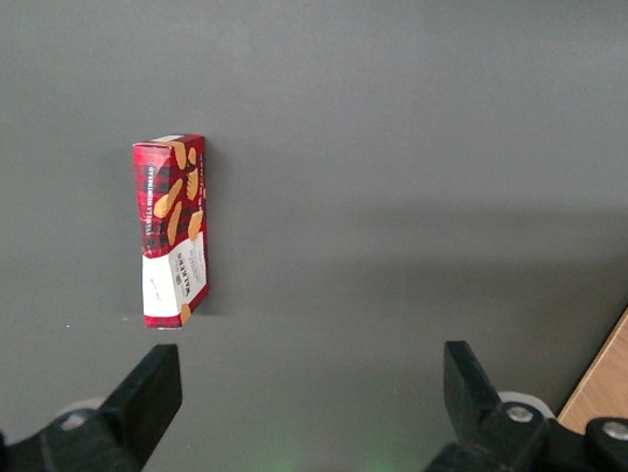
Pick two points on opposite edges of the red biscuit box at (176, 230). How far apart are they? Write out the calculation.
Physical size ≈ 7.8 cm
Edge pixels: (141, 232), (206, 230)
Size in the image = sqrt((206 - 141)^2 + (232 - 230)^2) = 65 px
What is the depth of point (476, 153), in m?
0.54
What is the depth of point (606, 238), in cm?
56.9
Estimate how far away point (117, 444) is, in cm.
8.8
